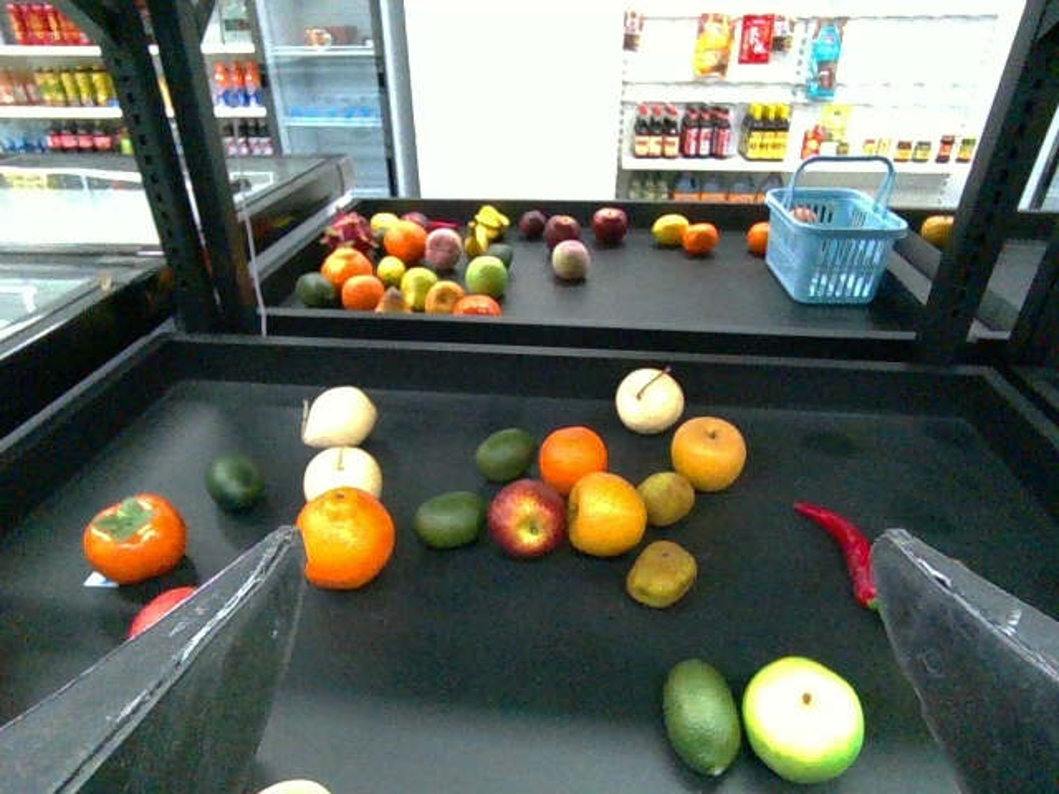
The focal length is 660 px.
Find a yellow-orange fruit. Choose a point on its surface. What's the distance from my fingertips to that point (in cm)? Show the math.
Where the fingertips would meet: pixel (581, 553), depth ≈ 10.0 cm
Yellow-orange fruit: pixel (608, 515), depth ≈ 66.8 cm
Forward = object depth - fingertip depth = 66.8 - 10.0 = 56.8 cm
Right of the fingertips ≈ 7.2 cm
Down from the fingertips ≈ 8.9 cm
Distance = √(forward² + right² + down²) = √(56.8² + 7.2² + 8.9²) = 57.9 cm
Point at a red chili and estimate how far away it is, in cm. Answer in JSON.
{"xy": [854, 548], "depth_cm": 66.8}
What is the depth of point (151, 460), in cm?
86.9
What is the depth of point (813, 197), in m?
1.39
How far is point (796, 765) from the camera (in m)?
0.47
